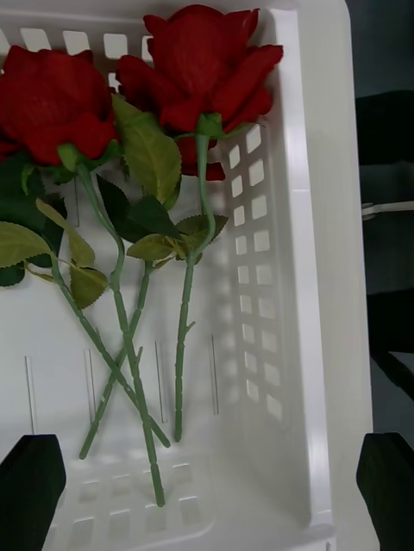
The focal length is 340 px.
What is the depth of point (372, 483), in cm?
9.4
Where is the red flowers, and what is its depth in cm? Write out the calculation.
Pixel: (185, 78)
Endpoints: (117, 73), (277, 65)
Size in pixels = sqrt((277 - 117)**2 + (73 - 65)**2) = 160 px
Real size ~ 9.9 cm
Depth = focal length * real size / size in pixels = 340 * 9.9 / 160 = 21.0 cm
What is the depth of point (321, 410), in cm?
21.4
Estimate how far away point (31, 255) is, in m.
0.247
